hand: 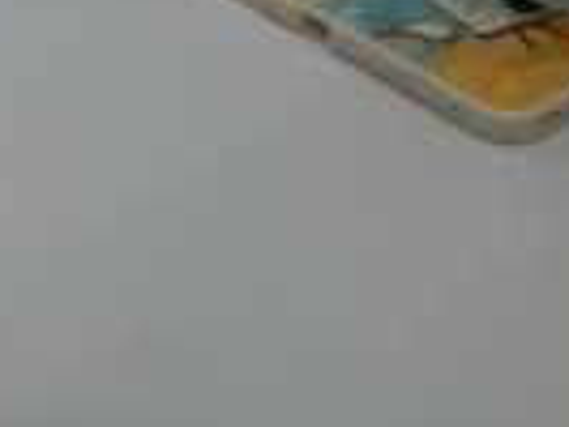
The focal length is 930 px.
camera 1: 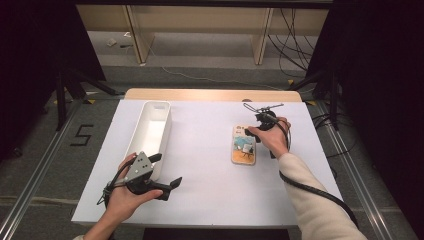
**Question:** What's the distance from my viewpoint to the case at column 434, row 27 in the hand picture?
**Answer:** approx. 14.2 inches

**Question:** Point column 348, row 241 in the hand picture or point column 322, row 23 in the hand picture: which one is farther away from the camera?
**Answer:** point column 322, row 23 in the hand picture

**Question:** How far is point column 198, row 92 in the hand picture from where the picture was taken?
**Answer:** approx. 13.7 inches

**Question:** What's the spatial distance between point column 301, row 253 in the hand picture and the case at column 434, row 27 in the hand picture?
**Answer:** approx. 5.1 inches

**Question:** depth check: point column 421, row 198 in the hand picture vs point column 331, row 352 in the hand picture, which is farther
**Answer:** point column 421, row 198 in the hand picture

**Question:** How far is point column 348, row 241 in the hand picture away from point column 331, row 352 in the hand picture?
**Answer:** approx. 1.8 inches

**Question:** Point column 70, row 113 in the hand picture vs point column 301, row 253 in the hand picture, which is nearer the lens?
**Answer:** point column 301, row 253 in the hand picture

